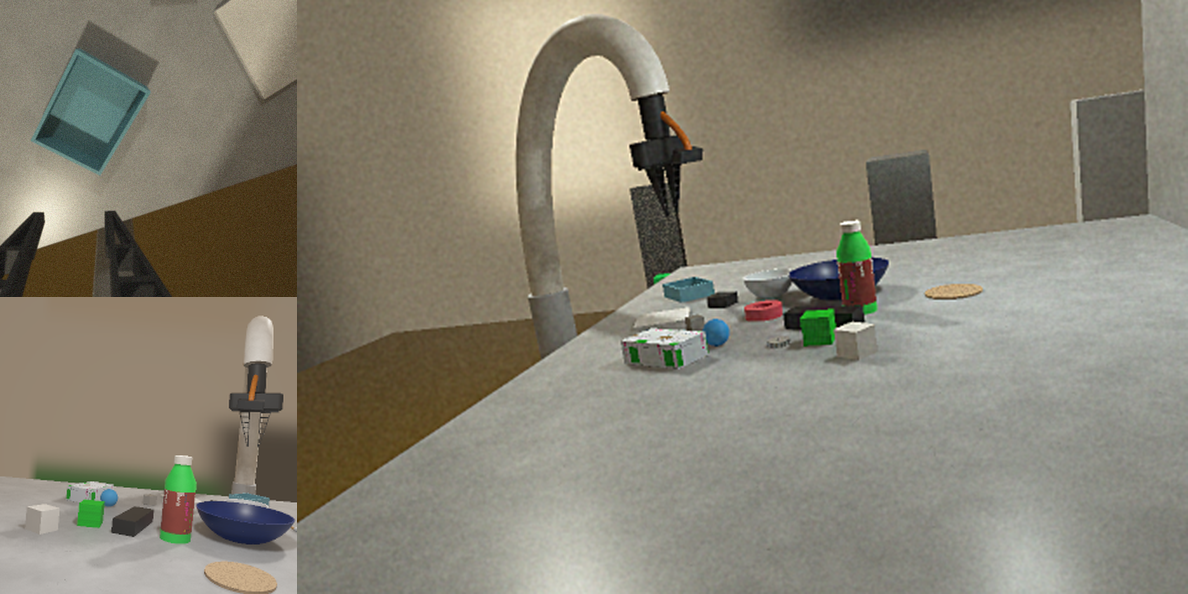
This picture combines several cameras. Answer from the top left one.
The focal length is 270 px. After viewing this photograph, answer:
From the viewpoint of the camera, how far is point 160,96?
26.5 centimetres

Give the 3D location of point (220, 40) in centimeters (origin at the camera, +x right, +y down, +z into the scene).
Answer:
(6.4, -9.7, 25.3)

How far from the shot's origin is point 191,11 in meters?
0.240

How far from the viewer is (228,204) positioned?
58.24 inches

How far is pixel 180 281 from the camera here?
164.2cm

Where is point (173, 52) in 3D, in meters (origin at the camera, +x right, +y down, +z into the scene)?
(0.022, -0.088, 0.251)

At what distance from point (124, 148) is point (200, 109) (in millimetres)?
83

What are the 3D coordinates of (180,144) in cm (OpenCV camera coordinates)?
(3.1, -0.5, 28.7)

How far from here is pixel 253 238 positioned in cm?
157.8

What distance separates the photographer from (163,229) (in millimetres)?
1492

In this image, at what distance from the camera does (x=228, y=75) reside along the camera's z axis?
266mm

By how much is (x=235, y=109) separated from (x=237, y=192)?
125.3 centimetres

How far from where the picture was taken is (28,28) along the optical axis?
226 millimetres

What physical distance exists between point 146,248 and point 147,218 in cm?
19.3

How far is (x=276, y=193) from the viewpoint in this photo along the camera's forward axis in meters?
1.486
